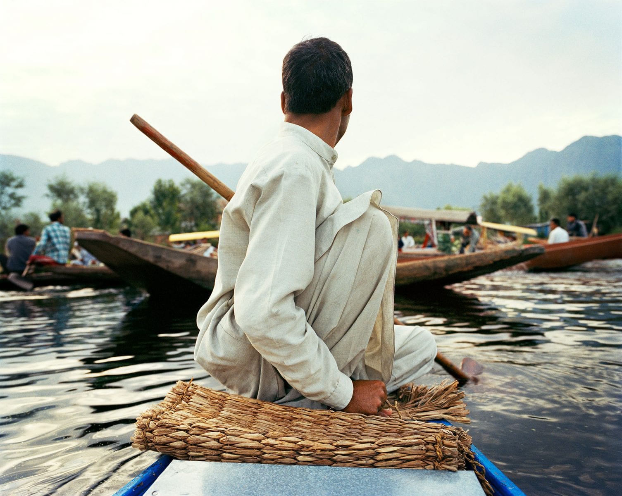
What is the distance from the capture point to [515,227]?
1709 cm

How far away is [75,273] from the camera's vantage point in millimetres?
9695

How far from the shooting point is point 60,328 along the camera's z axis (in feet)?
17.0

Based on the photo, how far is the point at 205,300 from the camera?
6.78m

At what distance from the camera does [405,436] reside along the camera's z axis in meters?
1.15

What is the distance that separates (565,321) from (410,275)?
244 cm

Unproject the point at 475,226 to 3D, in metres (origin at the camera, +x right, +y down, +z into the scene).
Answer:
(5.54, -0.72, 16.56)

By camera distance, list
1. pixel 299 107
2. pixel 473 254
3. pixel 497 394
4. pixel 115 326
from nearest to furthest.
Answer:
1. pixel 299 107
2. pixel 497 394
3. pixel 115 326
4. pixel 473 254

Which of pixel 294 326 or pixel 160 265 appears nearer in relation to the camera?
pixel 294 326

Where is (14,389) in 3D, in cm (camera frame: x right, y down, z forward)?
(-178, 85, 296)

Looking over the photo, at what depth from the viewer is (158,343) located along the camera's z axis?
4.25 m

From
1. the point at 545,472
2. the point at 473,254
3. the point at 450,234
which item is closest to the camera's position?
the point at 545,472

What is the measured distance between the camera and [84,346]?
4.20 meters

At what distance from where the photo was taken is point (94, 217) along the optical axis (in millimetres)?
51094

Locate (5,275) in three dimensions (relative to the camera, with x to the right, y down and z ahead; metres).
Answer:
(-6.09, 0.56, 9.80)

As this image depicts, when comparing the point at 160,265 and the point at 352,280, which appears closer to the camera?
the point at 352,280

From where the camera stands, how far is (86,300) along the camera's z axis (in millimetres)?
7969

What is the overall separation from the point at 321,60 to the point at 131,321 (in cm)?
486

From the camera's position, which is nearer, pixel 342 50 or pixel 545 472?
pixel 342 50

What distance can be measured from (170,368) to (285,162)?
2.55 meters

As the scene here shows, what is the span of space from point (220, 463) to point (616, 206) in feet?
165

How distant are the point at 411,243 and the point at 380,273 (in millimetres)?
16875

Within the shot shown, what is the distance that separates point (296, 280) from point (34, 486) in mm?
1336
